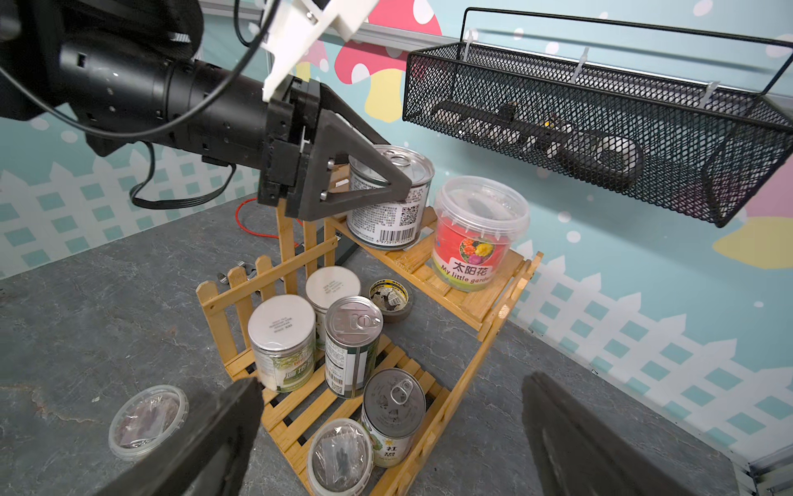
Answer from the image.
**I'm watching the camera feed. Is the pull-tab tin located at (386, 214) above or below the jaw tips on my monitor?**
above

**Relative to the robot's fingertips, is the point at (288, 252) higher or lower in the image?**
higher

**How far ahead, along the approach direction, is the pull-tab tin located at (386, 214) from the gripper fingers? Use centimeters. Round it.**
16

